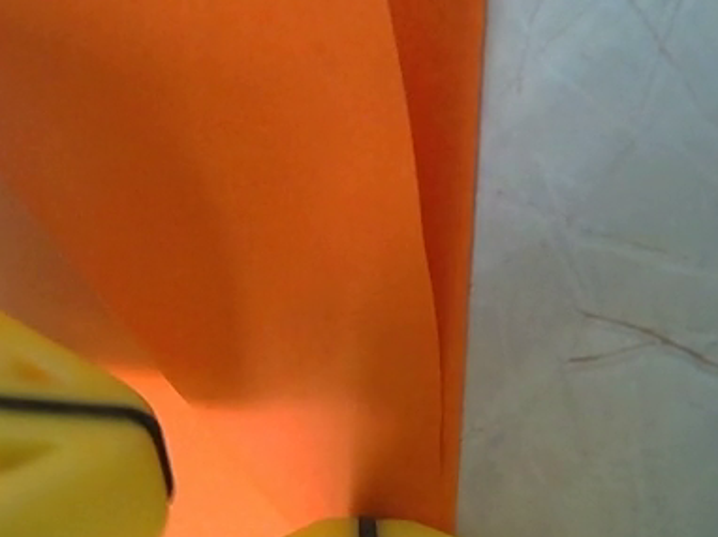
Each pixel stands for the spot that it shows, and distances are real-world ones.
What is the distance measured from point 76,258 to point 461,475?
0.058 meters

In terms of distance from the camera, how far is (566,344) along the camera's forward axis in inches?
2.74

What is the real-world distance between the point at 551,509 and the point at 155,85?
0.204 feet

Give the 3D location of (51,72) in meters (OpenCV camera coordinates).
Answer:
(-0.036, -0.023, 0.088)

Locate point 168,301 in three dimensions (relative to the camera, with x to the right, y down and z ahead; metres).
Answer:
(-0.024, 0.004, 0.092)

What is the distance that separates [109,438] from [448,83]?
47mm

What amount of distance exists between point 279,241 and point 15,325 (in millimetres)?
33

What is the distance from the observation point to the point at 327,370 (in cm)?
8.4

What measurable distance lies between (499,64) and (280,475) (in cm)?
5.9

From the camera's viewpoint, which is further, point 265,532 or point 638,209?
point 265,532

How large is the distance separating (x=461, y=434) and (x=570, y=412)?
0.043ft

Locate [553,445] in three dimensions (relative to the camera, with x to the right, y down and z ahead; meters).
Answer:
(0.020, 0.018, 0.074)

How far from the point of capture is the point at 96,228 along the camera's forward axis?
9.4 centimetres

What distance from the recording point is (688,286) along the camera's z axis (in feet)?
0.202

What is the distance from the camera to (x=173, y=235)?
0.087m

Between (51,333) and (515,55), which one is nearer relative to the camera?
(515,55)

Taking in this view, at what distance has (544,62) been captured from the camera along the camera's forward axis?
2.41 inches

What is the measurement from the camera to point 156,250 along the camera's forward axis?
9.0 centimetres

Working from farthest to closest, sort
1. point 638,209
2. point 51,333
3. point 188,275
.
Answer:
point 51,333 > point 188,275 > point 638,209

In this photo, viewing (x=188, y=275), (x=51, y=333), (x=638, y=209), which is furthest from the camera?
(x=51, y=333)

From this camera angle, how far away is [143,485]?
0.251 ft

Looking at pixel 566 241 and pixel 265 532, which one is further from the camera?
pixel 265 532

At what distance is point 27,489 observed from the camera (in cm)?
6.4
